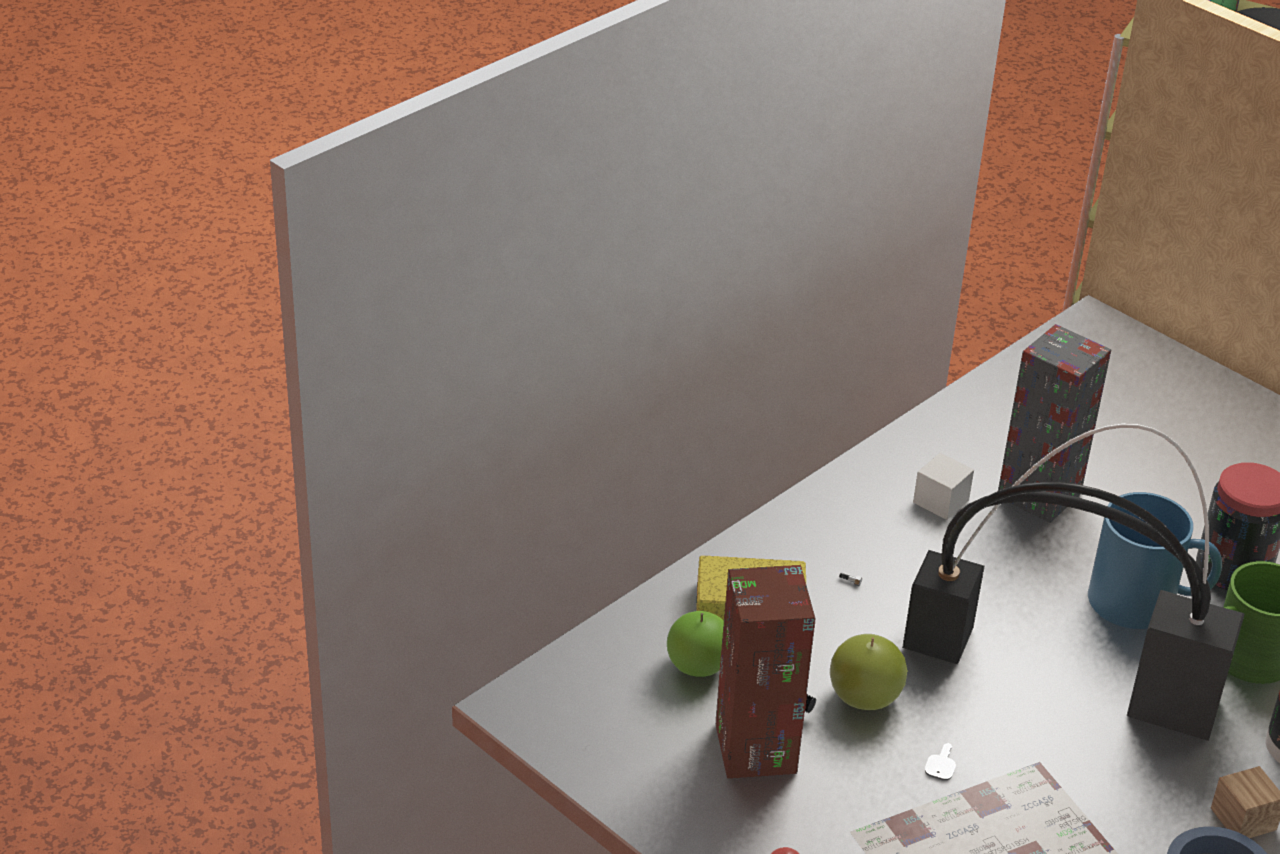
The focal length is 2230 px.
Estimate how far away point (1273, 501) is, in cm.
224.4
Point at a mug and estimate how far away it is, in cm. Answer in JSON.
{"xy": [1142, 563], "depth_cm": 220.8}
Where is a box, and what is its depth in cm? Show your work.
Position in the image: (764, 670)
Opposite edges: (720, 668), (808, 675)
Size in pixels = sqrt((808 - 720)^2 + (675 - 668)^2) = 88 px
Actual size: about 8.4 cm
Depth = focal length * actual size / size in pixels = 2230 * 8.4 / 88 = 212.9 cm
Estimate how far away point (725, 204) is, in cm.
243.1
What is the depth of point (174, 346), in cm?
380.1
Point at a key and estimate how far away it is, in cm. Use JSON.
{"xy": [941, 765], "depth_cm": 209.8}
